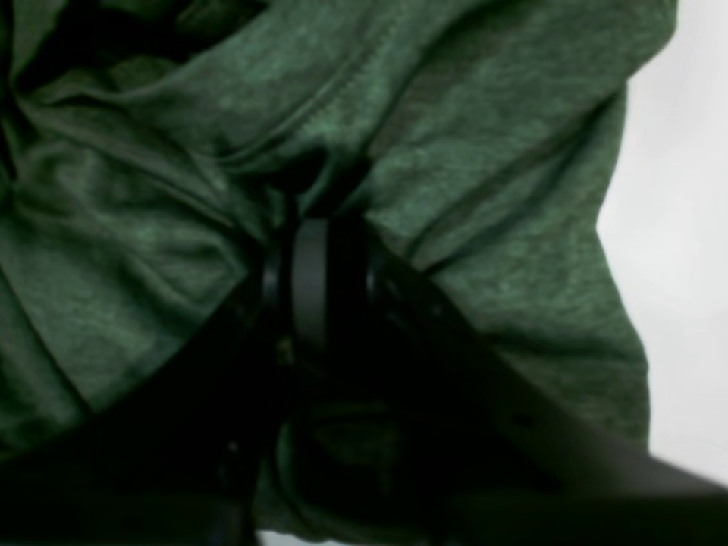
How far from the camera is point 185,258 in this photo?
0.371 ft

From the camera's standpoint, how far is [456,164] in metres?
0.100

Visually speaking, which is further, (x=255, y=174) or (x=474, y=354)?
(x=255, y=174)

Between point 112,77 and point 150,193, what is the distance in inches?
1.18

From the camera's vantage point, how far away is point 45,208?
0.384ft

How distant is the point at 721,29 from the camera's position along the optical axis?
0.088 meters

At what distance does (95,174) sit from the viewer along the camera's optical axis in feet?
0.366

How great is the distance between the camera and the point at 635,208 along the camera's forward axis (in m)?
0.099

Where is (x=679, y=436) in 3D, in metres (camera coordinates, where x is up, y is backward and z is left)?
(-0.044, -0.112, -0.085)

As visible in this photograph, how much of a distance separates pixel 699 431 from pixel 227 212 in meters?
0.139

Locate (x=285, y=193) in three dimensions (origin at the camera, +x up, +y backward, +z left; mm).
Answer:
(21, -109, 21)

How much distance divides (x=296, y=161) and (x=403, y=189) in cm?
2.8

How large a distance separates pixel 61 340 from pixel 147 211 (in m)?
0.046

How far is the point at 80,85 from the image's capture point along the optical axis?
0.105m

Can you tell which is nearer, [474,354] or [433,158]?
[474,354]

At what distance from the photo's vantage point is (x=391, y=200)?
104 millimetres

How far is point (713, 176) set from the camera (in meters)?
0.096

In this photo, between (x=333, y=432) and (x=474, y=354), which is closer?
(x=474, y=354)

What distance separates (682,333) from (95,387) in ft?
0.525

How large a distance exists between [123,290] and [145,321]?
0.011 meters

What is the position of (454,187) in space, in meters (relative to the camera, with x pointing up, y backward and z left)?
(0.021, -0.101, -0.022)
